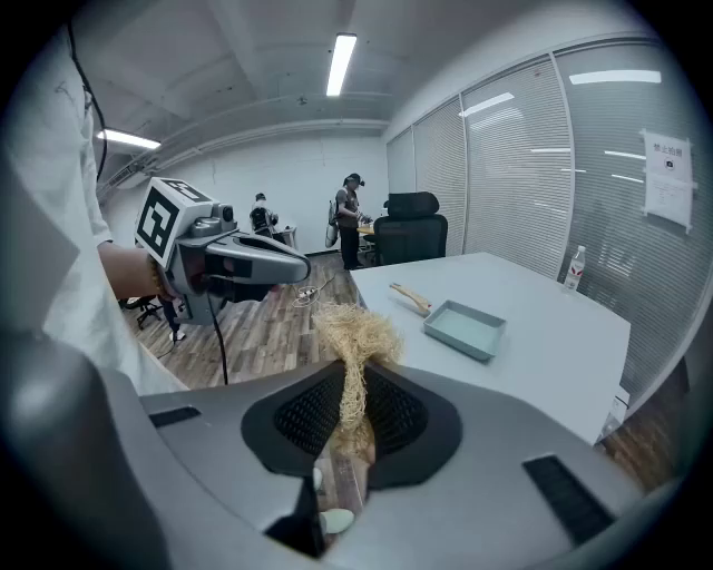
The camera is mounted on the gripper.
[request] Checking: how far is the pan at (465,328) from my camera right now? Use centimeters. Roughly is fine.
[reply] 38 centimeters from the camera.
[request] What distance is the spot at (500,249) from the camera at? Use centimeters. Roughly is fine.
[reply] It's roughly 120 centimeters from the lens.
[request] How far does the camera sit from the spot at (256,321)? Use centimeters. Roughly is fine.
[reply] Somewhere near 159 centimeters.
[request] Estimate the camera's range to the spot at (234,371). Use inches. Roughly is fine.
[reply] Approximately 40 inches.
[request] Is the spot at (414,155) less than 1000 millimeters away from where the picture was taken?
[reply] No
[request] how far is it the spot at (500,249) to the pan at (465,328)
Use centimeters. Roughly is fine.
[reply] About 132 centimeters apart.
